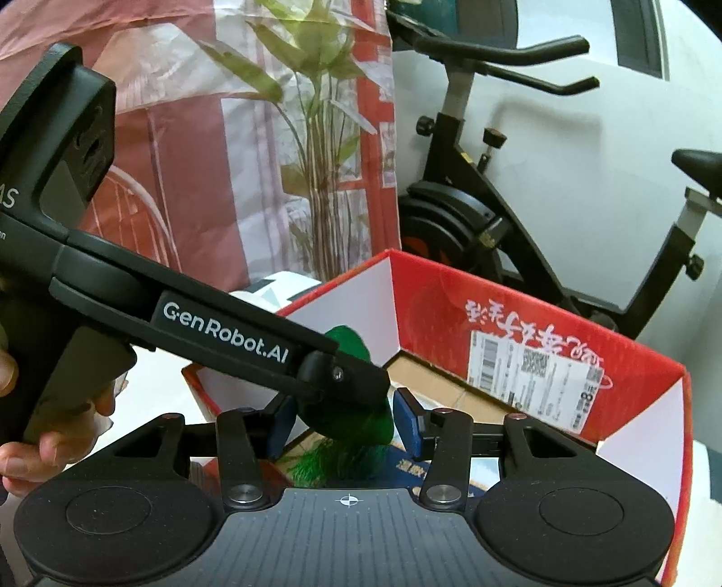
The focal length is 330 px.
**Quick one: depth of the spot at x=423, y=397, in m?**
approx. 0.320 m

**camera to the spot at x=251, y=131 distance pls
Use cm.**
approx. 43.6 cm

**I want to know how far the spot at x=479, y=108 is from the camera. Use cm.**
approx. 81.4 cm

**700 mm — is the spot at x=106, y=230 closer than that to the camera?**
yes

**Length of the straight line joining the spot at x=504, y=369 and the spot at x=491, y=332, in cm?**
approx. 3.7 cm

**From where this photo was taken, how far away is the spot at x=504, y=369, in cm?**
approx. 28.1 cm

